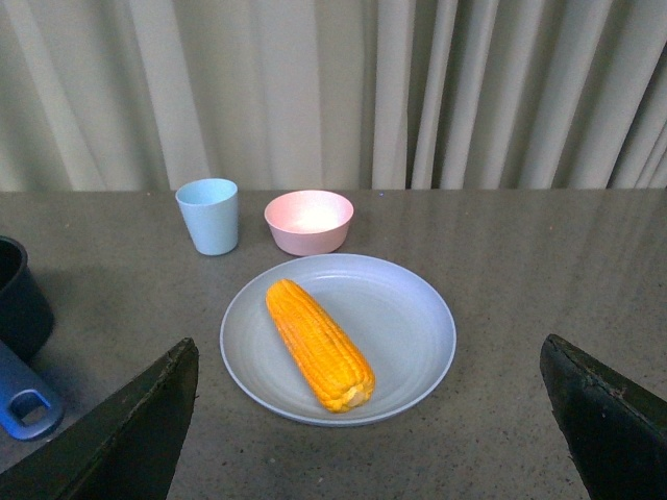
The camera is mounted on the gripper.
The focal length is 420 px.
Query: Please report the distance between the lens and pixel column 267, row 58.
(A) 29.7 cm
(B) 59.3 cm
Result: (B)
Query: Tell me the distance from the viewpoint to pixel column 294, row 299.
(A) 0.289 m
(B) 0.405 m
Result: (B)
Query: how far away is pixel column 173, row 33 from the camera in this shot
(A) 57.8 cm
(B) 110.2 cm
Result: (A)
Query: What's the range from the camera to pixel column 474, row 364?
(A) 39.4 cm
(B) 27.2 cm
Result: (A)
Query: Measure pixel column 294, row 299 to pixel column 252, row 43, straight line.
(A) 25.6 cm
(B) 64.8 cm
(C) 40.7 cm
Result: (C)
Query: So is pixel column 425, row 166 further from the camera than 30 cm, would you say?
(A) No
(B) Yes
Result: (B)
